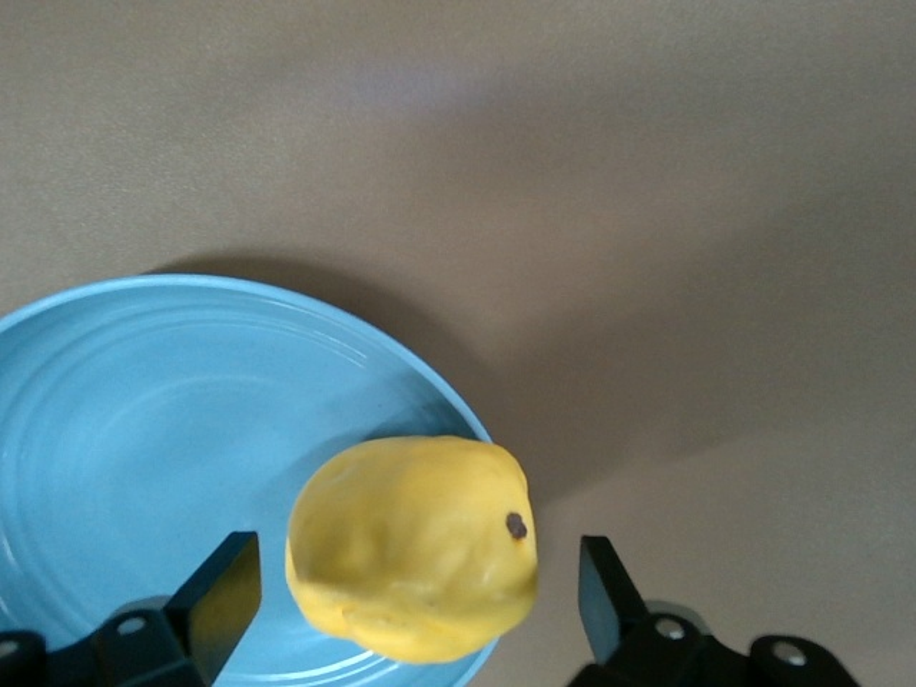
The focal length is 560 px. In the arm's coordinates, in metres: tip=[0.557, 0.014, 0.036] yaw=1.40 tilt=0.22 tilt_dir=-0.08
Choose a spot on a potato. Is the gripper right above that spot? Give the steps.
Potato: pixel (414, 548)
Where the gripper would land: (425, 547)
Error right in the image ~ -0.001 m
Error up in the image ~ 0.018 m
Image right, in the arm's axes = (cos(yaw), sin(yaw)) = (cos(1.40), sin(1.40)) = (0.170, 0.985)
Image up, in the arm's axes = (-sin(yaw), cos(yaw)) = (-0.985, 0.170)
Move = error right * image right + error up * image up = -0.001 * (0.170, 0.985) + 0.018 * (-0.985, 0.170) = (-0.018, 0.002) m
Target = tip + move = (0.557, 0.014) + (-0.018, 0.002) = (0.539, 0.016) m
Length of the move = sqrt((-0.018)**2 + 0.002**2) = 0.018 m
Lined up (within 0.02 m)? 0.018 < 0.02, so yes
